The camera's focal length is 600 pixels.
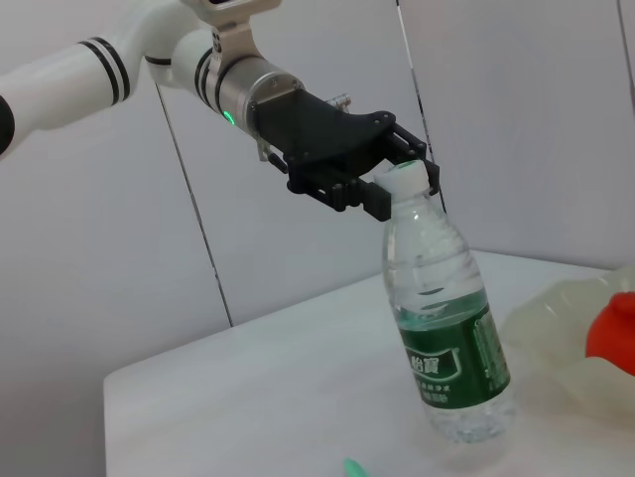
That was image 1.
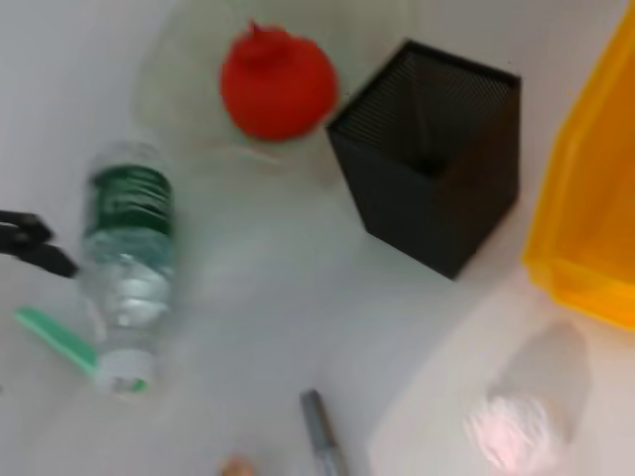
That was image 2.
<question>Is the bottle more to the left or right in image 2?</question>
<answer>left</answer>
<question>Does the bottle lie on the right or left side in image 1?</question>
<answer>right</answer>
